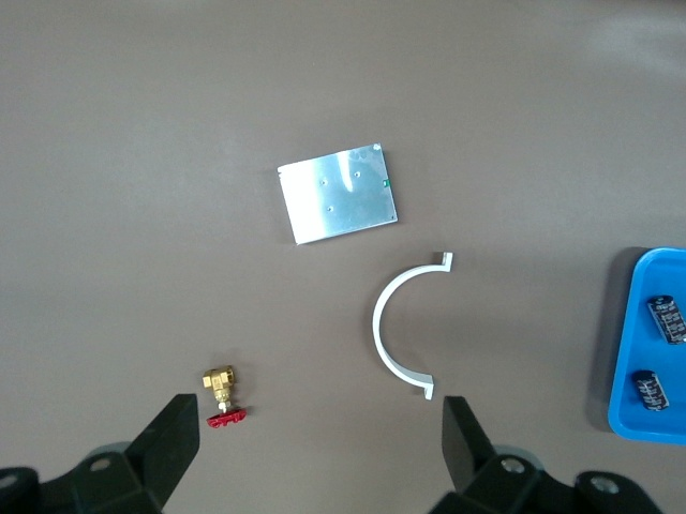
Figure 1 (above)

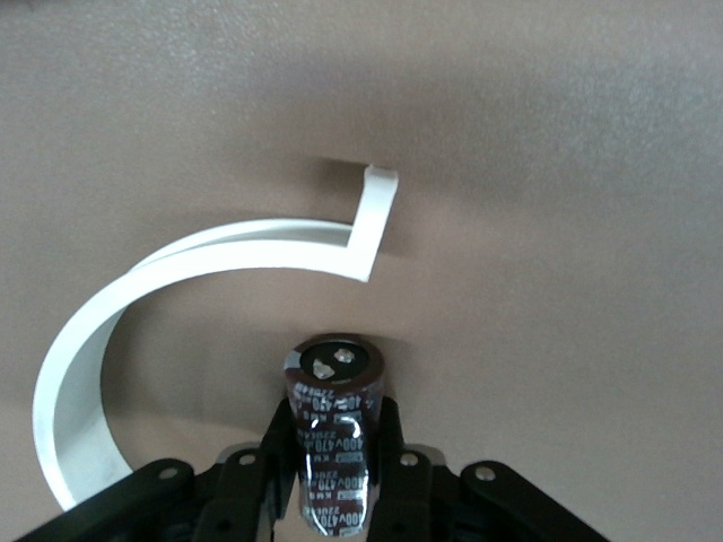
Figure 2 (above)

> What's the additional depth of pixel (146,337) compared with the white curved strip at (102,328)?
2.3 centimetres.
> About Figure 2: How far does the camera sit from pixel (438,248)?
13.3 centimetres.
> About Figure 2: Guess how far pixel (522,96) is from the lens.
11.5 centimetres.
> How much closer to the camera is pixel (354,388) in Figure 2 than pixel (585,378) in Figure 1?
45.9 centimetres.
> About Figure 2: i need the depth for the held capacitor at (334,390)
12.0 centimetres.
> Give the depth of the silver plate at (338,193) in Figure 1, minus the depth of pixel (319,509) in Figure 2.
37.6 centimetres.
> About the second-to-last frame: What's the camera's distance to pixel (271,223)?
55.6 centimetres.
